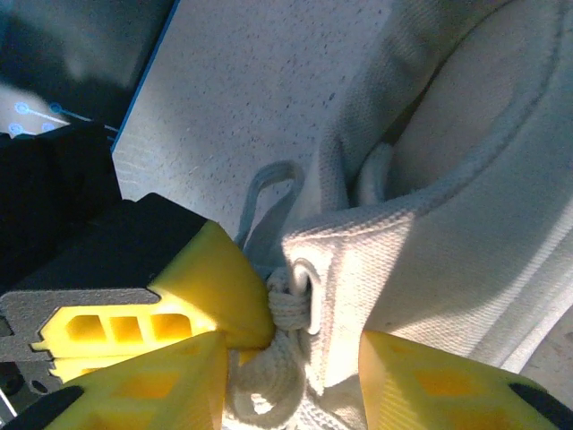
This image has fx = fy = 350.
**Question:** how much to nudge the hand left or right for the shoe
**Answer:** Right 2.7 cm.

**Question:** Looking through the gripper camera, what's the vertical distance between the gripper's aim line and the shoe?
**Answer:** Up 3.7 cm.

**Question:** How far does the shoe lie from the point of view of this shot?
**Answer:** About 7.3 cm.

